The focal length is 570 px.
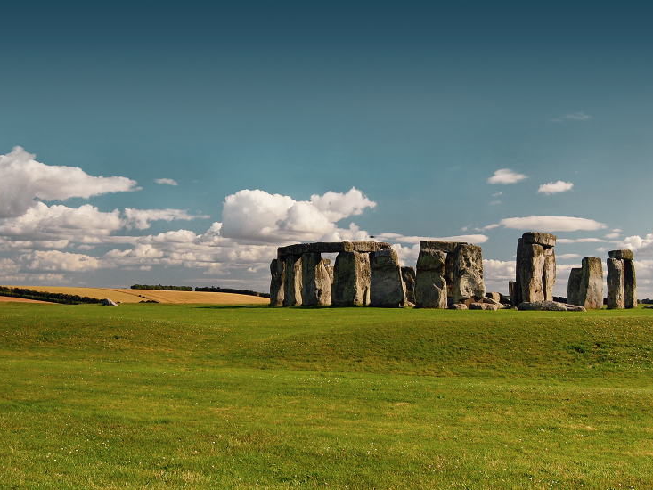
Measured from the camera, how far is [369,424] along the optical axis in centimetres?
1219

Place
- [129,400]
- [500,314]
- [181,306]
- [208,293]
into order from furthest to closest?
[208,293], [181,306], [500,314], [129,400]

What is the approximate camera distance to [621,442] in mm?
11284

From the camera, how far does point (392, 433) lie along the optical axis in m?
11.5

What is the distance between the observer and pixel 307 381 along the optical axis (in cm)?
1684

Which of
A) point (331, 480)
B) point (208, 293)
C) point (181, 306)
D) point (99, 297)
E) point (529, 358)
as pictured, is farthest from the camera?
point (208, 293)

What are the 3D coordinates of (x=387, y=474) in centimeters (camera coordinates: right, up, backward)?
(97, -368, -912)

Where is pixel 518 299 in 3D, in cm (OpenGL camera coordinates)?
(1295, -371, -3799)

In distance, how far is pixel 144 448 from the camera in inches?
407

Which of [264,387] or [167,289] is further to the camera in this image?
[167,289]

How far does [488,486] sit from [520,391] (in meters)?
7.38

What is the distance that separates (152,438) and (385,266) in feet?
87.9

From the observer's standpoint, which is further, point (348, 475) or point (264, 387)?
point (264, 387)

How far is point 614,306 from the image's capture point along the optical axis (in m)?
37.1

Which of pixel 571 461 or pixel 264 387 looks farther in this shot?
pixel 264 387

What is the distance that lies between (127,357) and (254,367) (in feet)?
16.8

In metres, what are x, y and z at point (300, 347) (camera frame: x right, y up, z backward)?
(-0.99, -3.97, -22.29)

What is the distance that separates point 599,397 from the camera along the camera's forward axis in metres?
14.6

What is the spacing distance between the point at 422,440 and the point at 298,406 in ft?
12.4

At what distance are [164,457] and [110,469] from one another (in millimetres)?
889

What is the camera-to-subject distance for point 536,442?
11.1 m

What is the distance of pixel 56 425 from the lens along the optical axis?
1170 cm

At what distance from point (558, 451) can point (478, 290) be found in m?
27.0
